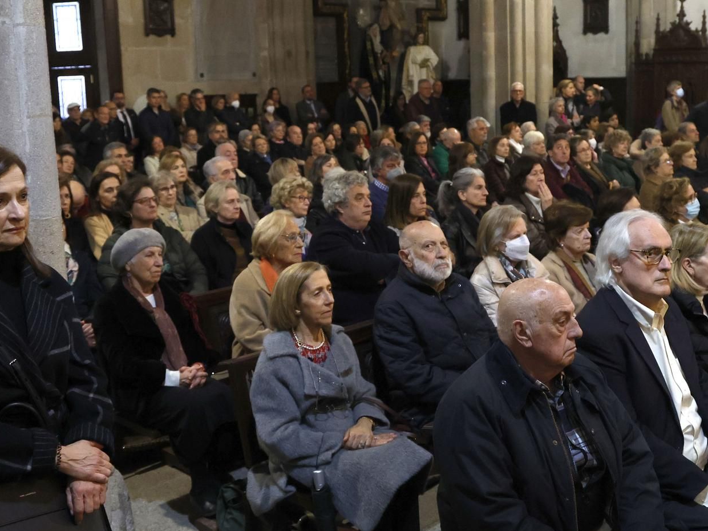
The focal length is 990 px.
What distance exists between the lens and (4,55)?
301 centimetres

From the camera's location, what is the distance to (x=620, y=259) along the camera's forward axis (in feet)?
11.3

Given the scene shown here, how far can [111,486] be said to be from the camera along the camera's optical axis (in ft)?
10.6

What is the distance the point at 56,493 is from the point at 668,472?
6.27 ft

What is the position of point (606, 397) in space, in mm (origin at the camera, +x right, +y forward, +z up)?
(757, 2917, -397)

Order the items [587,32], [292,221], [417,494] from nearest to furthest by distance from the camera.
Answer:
1. [417,494]
2. [292,221]
3. [587,32]

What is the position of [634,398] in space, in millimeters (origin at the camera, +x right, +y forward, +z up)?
(957, 3319, -456)

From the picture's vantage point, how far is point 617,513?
2850mm

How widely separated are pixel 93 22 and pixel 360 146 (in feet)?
15.4

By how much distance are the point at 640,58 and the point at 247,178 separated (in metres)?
10.1

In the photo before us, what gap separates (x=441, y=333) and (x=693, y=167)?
5.08 meters

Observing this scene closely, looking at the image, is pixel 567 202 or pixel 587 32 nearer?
pixel 567 202

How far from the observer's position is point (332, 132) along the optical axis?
1213cm

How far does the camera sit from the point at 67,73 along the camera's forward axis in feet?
46.0

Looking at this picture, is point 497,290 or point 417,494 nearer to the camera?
point 417,494

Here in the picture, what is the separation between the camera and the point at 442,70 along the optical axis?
732 inches

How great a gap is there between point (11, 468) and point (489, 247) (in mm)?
2943

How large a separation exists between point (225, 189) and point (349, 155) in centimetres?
546

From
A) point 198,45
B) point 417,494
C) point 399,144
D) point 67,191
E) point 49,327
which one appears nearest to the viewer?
point 49,327

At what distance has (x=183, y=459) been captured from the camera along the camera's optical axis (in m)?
4.17

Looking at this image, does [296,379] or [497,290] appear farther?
[497,290]

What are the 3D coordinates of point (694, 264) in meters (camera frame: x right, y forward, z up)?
(1.39, 3.96, 0.00)

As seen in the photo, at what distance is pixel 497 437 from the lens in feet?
8.63
